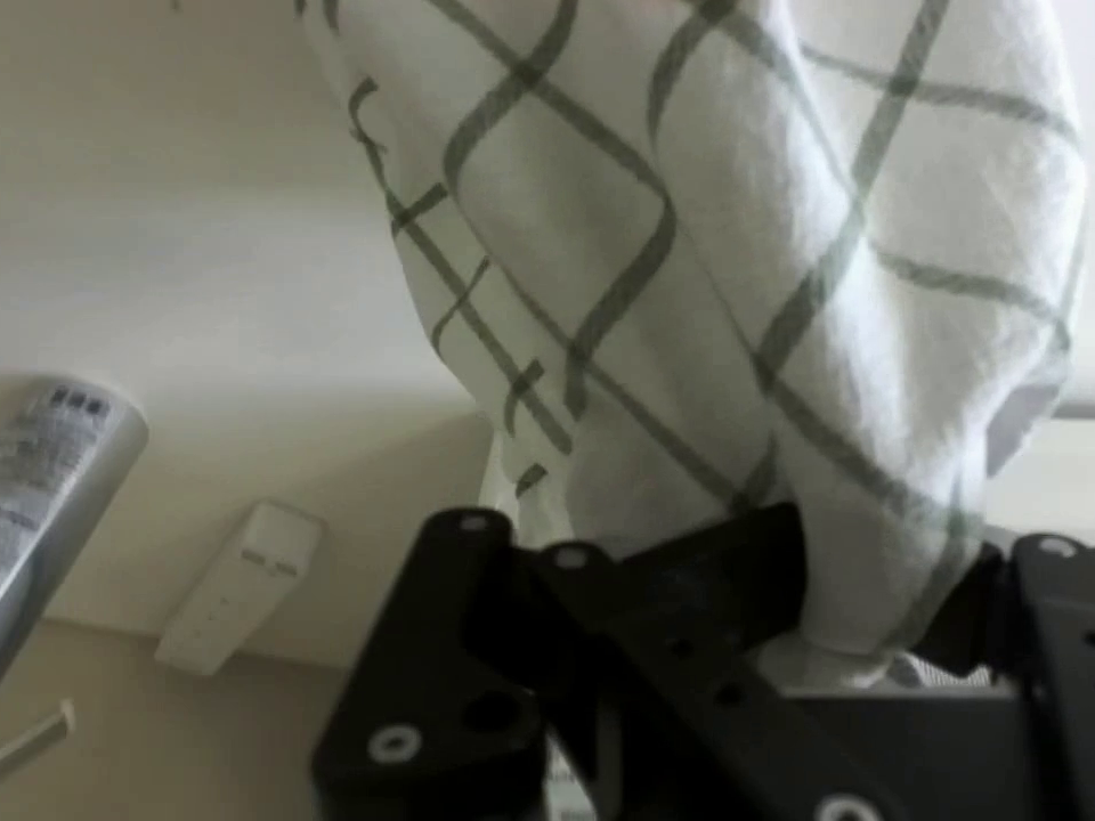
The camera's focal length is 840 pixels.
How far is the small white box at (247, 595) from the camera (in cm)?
50.8
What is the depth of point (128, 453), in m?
0.438
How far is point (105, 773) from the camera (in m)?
0.553
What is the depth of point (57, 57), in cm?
29.2
